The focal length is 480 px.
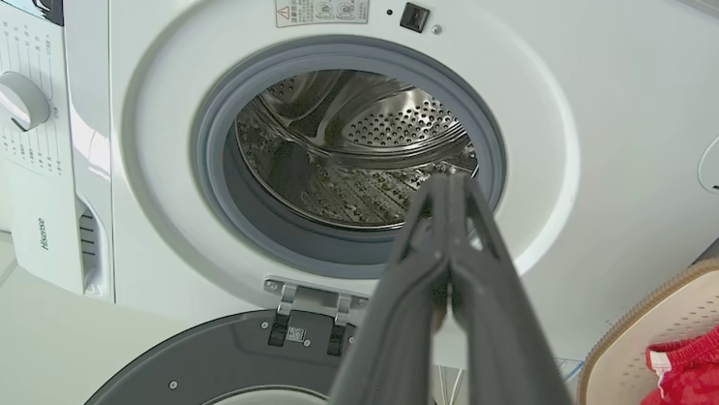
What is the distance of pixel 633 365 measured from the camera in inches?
21.72

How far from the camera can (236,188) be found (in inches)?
23.63

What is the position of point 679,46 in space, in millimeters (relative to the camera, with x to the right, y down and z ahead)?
(288, -140, 382)

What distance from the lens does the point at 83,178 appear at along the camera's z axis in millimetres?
572

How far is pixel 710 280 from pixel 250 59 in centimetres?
50.1

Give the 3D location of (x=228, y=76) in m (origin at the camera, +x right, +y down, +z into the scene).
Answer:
(-0.124, -0.122, 0.475)

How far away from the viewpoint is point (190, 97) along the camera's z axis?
0.494 m

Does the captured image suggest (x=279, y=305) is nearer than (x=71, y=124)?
No

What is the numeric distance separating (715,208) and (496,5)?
0.376 m

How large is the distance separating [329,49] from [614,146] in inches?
11.99

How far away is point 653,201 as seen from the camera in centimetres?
50.5

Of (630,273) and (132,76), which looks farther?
(630,273)

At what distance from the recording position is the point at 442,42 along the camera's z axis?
1.395 ft

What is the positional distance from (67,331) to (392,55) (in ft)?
4.516

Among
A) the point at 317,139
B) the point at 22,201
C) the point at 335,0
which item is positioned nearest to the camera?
the point at 335,0

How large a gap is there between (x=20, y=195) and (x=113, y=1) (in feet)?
0.999

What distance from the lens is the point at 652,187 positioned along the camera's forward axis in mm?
493

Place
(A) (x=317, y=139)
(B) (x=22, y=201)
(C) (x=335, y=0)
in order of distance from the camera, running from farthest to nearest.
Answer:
1. (A) (x=317, y=139)
2. (B) (x=22, y=201)
3. (C) (x=335, y=0)

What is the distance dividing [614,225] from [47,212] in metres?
0.669

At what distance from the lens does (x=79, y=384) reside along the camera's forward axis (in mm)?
1355

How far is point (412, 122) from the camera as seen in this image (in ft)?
3.048

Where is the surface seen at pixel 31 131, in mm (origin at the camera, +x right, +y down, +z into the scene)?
(-335, -75, 542)

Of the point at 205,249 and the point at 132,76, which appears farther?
the point at 205,249
